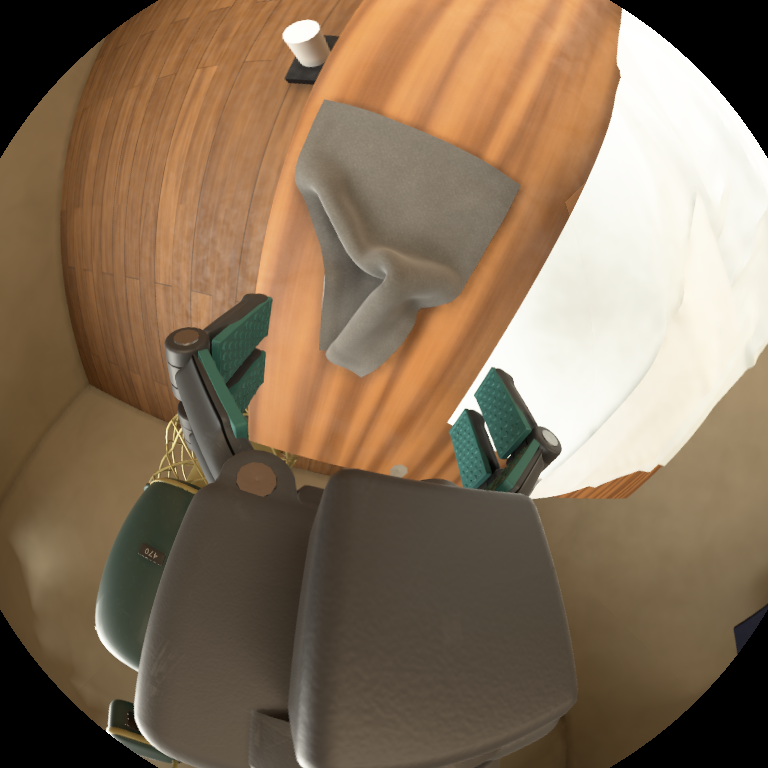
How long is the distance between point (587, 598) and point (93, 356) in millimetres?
3681

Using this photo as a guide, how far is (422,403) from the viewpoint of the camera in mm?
312

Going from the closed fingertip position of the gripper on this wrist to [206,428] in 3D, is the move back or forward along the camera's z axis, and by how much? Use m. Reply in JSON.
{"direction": "back", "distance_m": 0.081}

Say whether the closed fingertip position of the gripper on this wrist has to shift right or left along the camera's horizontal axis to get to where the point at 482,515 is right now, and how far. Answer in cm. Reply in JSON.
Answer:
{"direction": "right", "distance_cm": 1.8}

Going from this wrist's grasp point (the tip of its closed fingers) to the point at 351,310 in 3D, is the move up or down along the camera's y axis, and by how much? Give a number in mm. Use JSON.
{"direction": "up", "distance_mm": 62}

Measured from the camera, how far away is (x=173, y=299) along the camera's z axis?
3.017ft

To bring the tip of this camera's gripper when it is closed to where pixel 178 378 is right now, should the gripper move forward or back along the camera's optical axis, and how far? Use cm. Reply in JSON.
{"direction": "back", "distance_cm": 7.1}

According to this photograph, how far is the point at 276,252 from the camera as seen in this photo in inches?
8.25

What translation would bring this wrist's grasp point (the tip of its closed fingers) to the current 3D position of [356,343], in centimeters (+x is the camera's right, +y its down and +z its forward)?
(-1.9, -3.0, 9.6)

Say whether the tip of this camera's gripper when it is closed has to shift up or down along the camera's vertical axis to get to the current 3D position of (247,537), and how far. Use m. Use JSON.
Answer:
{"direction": "down", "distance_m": 0.030}

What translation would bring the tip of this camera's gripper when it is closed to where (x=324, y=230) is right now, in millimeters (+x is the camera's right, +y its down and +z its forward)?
(-44, -122, 59)

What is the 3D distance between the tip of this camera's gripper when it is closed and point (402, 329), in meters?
0.11

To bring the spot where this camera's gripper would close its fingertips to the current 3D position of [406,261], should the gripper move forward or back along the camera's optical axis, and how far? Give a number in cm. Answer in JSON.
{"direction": "forward", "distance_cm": 5.0}

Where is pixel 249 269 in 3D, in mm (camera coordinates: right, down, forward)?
(-515, -438, 875)

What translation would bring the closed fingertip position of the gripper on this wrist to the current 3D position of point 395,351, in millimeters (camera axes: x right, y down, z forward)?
(17, -27, 135)

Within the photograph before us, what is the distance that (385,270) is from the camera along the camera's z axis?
180 mm

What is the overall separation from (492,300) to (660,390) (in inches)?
8.70

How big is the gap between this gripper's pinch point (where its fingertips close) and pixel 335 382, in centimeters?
16.6

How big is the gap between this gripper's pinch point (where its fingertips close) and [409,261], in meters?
0.11

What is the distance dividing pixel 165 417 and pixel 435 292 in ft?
6.33
